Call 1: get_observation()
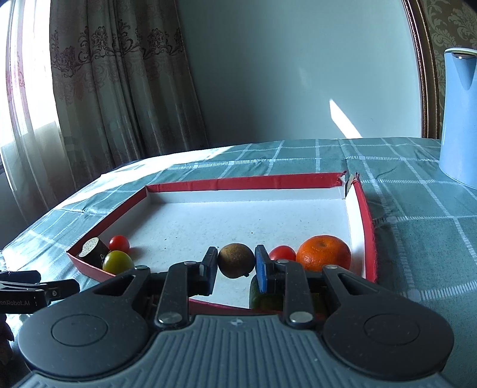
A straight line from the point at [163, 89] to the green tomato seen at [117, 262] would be 116 cm long.
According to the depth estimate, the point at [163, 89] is 109 cm from the camera.
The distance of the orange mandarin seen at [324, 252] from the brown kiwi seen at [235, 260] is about 7 cm.
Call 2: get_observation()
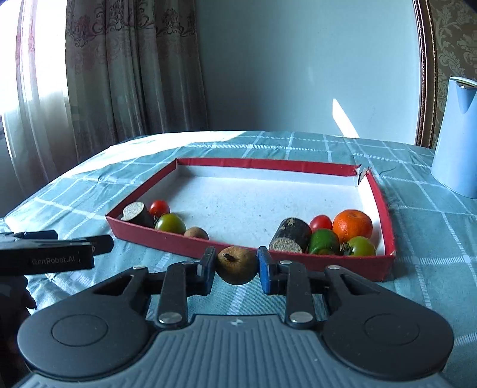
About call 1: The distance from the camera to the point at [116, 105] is 83 cm.
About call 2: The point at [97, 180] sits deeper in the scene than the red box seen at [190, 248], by 22 cm.
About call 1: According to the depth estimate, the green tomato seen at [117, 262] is 19 cm from the camera.
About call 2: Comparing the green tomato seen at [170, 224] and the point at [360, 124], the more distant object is the point at [360, 124].
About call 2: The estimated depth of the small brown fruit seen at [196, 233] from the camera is 22 cm.
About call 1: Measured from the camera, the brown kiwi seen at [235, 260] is 12 cm away.
